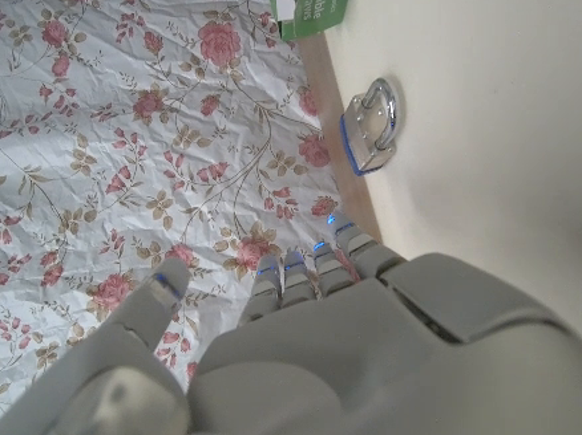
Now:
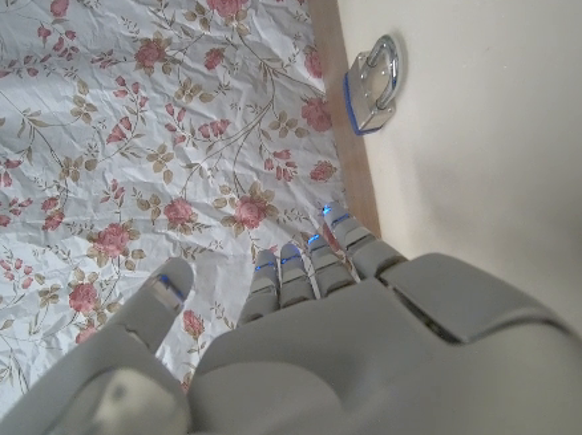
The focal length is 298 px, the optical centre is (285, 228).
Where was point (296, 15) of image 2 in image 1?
[288, 58]
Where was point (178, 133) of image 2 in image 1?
[177, 178]
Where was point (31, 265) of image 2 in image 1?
[28, 324]
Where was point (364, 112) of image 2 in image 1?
[363, 152]
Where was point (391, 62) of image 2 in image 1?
[388, 104]
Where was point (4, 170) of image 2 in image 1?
[4, 227]
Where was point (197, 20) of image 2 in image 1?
[192, 70]
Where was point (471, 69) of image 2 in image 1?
[476, 111]
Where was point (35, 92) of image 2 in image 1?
[35, 148]
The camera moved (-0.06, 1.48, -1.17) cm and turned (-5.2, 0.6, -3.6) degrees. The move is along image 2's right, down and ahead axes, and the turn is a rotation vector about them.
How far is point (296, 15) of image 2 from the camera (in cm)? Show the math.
Match in image 1: (288, 58)
Lens distortion: small, but non-square pixels can throw off triangulation
Estimated depth ≈ 55.0 cm
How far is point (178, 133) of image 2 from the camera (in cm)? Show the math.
Match in image 1: (177, 178)
Lens distortion: small, but non-square pixels can throw off triangulation
Estimated depth ≈ 52.8 cm
